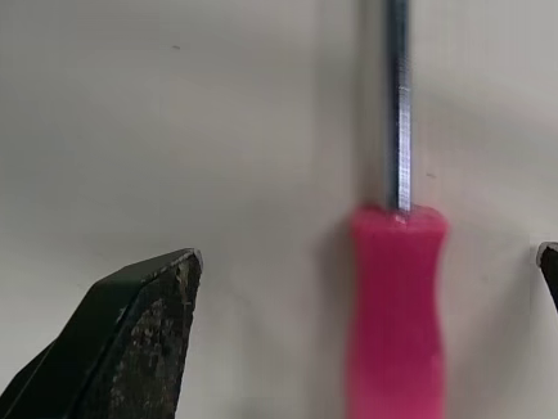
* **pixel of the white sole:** not in the image
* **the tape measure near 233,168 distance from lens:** no tape measure visible
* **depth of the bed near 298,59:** not visible
